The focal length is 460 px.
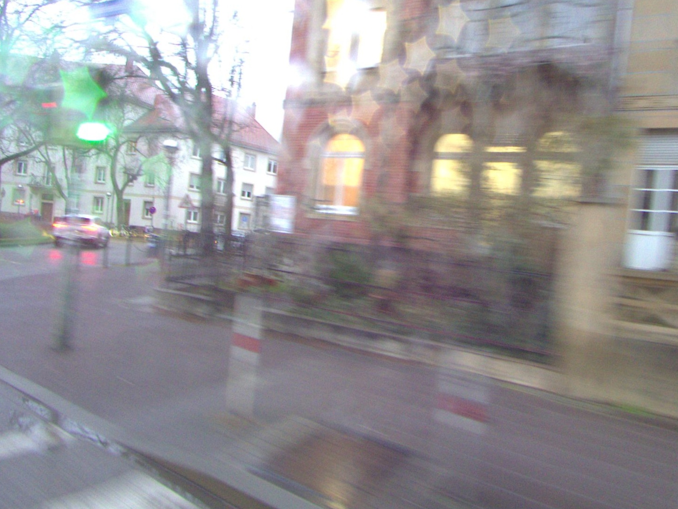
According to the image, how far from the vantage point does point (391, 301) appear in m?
7.26

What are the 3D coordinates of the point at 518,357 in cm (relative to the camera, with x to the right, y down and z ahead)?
(206, 113, 512)

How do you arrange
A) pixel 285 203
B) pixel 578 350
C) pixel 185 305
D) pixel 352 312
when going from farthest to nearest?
pixel 285 203 → pixel 185 305 → pixel 352 312 → pixel 578 350

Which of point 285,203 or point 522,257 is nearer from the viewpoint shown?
point 522,257

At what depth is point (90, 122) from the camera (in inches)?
205

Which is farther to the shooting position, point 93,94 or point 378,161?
point 378,161

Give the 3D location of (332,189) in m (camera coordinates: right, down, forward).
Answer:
(-0.17, -1.83, 13.72)

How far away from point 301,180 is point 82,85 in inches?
347

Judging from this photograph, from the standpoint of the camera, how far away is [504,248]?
542 centimetres

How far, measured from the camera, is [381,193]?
1013cm

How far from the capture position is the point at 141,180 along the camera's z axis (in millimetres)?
47595

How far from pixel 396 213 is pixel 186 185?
129 ft

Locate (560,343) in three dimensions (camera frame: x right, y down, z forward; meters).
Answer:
(2.52, 0.98, 5.08)

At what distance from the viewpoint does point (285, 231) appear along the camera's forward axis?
458 inches

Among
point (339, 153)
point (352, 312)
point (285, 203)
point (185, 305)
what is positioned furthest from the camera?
point (339, 153)

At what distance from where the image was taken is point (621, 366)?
4.51 metres

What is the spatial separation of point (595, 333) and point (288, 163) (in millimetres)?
10878

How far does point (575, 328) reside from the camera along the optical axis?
15.4 feet

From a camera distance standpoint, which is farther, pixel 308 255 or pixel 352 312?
pixel 308 255

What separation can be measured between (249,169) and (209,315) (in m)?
43.8

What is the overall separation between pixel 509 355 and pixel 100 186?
5245cm

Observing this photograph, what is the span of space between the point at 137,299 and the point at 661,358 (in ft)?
26.7

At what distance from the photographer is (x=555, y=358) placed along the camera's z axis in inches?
197
